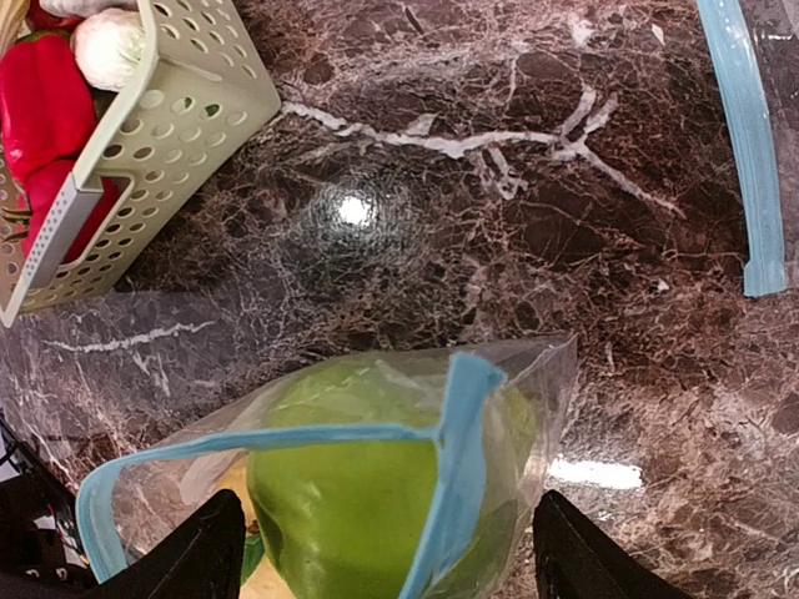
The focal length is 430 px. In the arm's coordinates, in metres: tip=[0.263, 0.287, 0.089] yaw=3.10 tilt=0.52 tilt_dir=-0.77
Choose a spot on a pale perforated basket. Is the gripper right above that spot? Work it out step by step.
Pale perforated basket: pixel (201, 92)
Going straight down, the gripper lands at: (389, 517)
Offset right in the picture ~ -0.087 m
Offset up in the picture ~ 0.125 m
Picture right, in the arm's axes = (cos(yaw), sin(yaw)) = (cos(3.10), sin(3.10)) = (-0.999, 0.042)
Picture up, in the arm's axes = (-sin(yaw), cos(yaw)) = (-0.042, -0.999)
Move = offset right * picture right + offset up * picture up = -0.087 * (-0.999, 0.042) + 0.125 * (-0.042, -0.999) = (0.082, -0.129) m
New position = tip + move = (0.263, 0.287) + (0.082, -0.129) = (0.345, 0.158) m
Length of the move = sqrt(0.082**2 + (-0.129)**2) = 0.153 m
Lined up (within 0.02 m)? 0.153 >= 0.02, so no
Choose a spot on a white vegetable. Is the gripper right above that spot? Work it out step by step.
White vegetable: pixel (109, 40)
Going straight down, the gripper lands at: (389, 517)
Offset right in the picture ~ -0.171 m
Offset up in the picture ~ 0.182 m
Picture right, in the arm's axes = (cos(yaw), sin(yaw)) = (cos(3.10), sin(3.10)) = (-0.999, 0.042)
Picture up, in the arm's axes = (-sin(yaw), cos(yaw)) = (-0.042, -0.999)
Move = offset right * picture right + offset up * picture up = -0.171 * (-0.999, 0.042) + 0.182 * (-0.042, -0.999) = (0.163, -0.189) m
New position = tip + move = (0.263, 0.287) + (0.163, -0.189) = (0.426, 0.098) m
Length of the move = sqrt(0.163**2 + (-0.189)**2) = 0.250 m
Lined up (within 0.02 m)? 0.250 >= 0.02, so no
